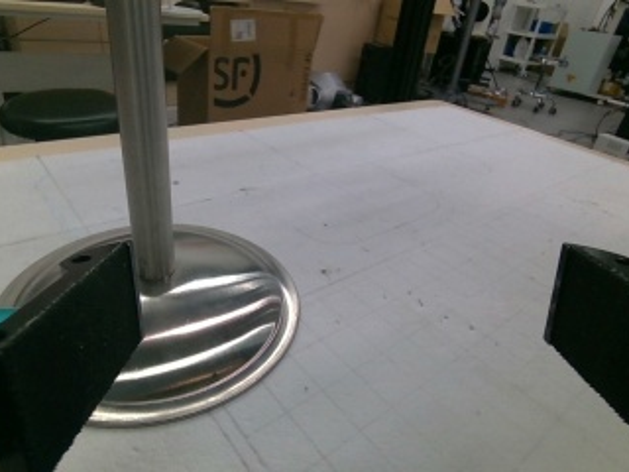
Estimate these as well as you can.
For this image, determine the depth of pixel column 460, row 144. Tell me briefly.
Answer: Somewhere near 0.536 metres.
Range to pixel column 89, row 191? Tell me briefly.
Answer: Roughly 0.313 metres.
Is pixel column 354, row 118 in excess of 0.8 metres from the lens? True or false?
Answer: false
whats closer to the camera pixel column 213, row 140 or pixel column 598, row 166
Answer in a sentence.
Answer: Pretty sure it's pixel column 213, row 140.
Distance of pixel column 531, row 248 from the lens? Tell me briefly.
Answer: Roughly 0.327 metres.
